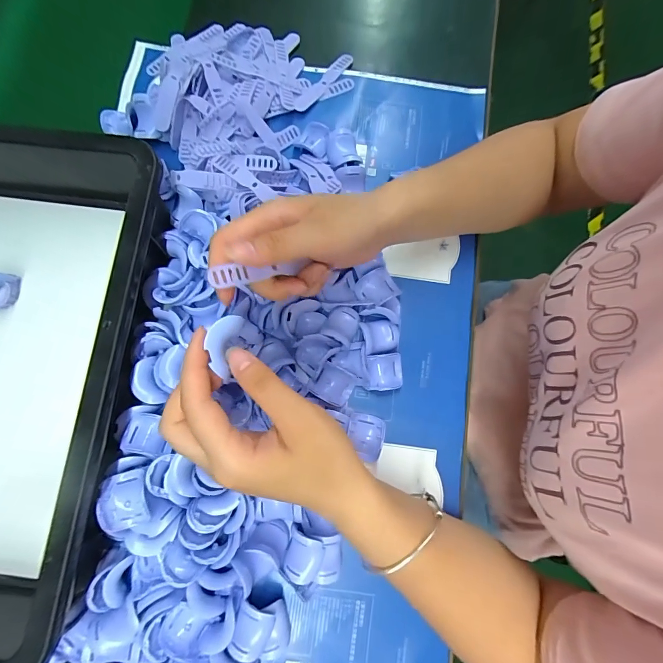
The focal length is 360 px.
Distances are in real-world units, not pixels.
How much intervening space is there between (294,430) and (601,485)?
16.7cm

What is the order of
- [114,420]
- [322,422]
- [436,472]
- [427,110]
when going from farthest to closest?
[427,110] → [436,472] → [114,420] → [322,422]

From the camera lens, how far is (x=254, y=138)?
353 mm

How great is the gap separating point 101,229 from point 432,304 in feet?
1.061

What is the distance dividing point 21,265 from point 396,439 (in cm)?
38.7

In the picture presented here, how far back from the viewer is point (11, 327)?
0.345 m

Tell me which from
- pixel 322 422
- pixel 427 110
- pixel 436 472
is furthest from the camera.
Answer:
pixel 427 110

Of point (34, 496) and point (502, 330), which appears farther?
point (502, 330)

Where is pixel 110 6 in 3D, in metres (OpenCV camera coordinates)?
(-0.715, -1.050, 1.169)

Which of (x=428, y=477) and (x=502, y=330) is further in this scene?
(x=502, y=330)

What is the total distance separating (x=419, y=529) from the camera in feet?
0.754

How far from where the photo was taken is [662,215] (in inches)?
8.10

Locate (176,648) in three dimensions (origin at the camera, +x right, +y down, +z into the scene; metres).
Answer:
(-0.111, 0.227, 0.259)

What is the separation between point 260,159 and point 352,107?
0.126 m

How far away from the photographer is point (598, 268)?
0.743ft

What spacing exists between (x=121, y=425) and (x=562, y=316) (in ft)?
1.098

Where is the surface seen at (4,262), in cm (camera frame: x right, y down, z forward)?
(-31.0, -6.6, 34.3)

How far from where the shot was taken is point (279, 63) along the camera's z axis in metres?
0.375

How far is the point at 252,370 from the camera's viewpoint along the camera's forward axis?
20.7 centimetres

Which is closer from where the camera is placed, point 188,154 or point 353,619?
point 353,619

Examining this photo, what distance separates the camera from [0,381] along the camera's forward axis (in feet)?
1.102

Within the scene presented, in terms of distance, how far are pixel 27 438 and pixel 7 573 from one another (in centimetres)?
10.3

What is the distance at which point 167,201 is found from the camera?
1.129 feet
